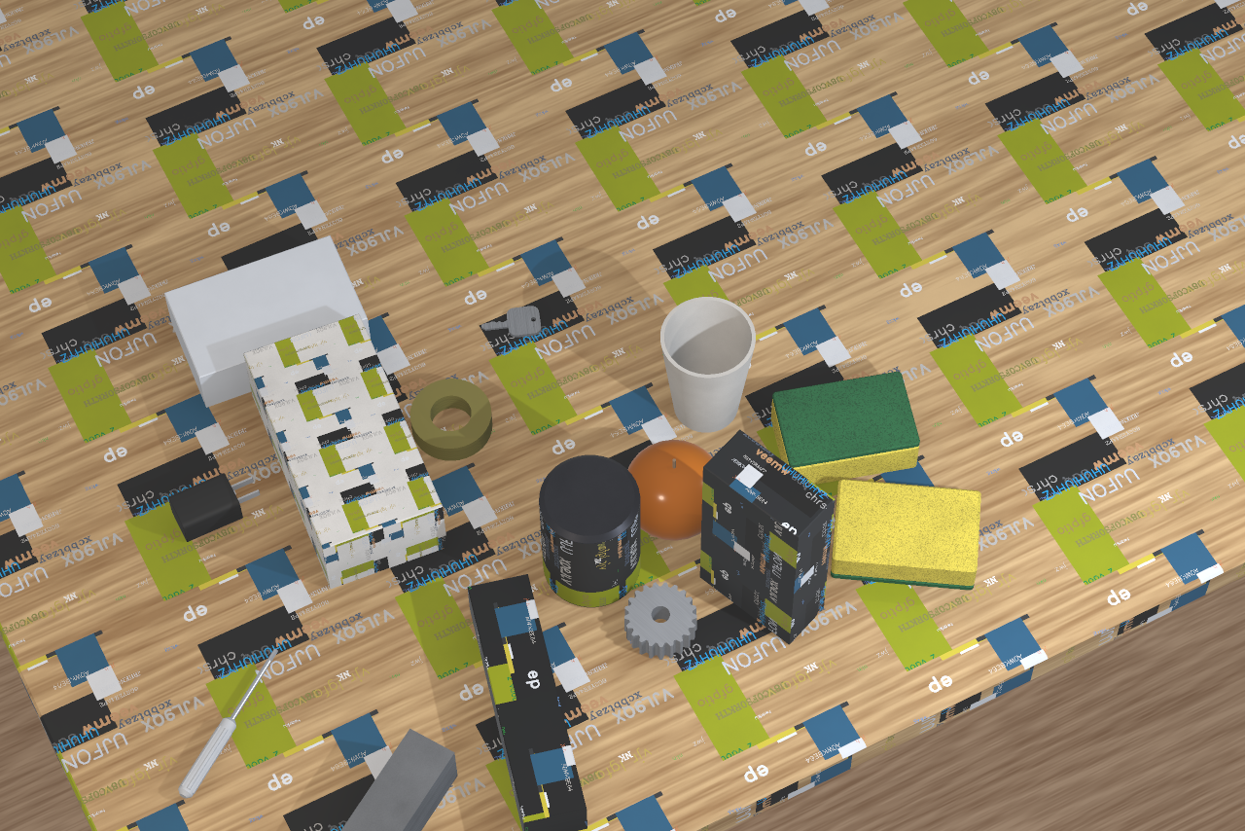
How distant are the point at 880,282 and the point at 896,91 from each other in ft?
0.62

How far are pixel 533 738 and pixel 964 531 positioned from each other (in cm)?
36.4

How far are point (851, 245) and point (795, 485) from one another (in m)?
0.36

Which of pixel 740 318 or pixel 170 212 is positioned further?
pixel 170 212

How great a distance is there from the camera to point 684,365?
2413 mm

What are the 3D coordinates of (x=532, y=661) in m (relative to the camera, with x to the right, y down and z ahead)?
(-0.066, 0.180, 2.275)

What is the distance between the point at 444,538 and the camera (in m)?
2.35

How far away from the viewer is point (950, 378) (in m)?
2.44

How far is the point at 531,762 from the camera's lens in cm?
223.4

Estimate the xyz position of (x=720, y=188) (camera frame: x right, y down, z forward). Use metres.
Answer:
(0.080, -0.185, 2.533)

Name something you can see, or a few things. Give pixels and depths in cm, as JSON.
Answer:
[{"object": "box", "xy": [345, 451], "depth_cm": 233.5}]

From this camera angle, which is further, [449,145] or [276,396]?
[449,145]

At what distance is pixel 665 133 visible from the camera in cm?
256.1

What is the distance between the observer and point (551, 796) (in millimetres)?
2220

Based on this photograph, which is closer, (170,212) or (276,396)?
(276,396)

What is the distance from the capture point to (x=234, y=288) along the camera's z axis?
243.3 cm

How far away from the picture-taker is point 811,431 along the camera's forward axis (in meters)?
2.37

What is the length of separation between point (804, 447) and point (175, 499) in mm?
480
